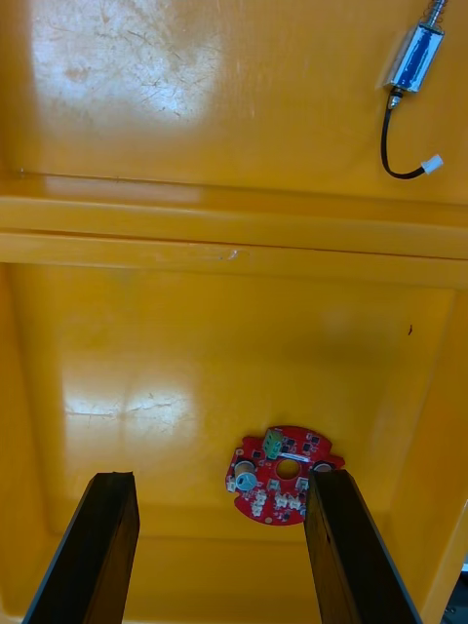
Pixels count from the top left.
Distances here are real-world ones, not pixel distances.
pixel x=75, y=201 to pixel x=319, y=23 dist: 0.16m
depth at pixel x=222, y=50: 0.21m
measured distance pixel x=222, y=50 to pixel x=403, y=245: 0.14m
